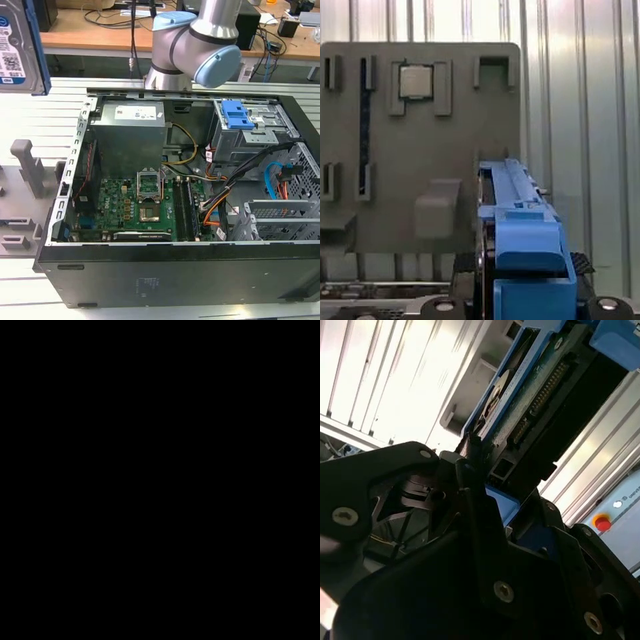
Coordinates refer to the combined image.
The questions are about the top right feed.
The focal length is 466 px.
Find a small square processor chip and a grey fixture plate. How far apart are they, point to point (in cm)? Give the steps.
Small square processor chip: pixel (416, 80), depth ≈ 47.1 cm
Grey fixture plate: pixel (350, 160), depth ≈ 47.6 cm
Difference in the image plane ≈ 10.6 cm
Depth difference = 47.6 - 47.1 = 0.5 cm
Straight-line distance = √(difference in the image plane² + depth difference²) = √(10.6² + 0.5²) = 10.6 cm
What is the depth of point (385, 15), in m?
0.490
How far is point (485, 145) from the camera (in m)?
0.477
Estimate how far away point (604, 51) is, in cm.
49.2
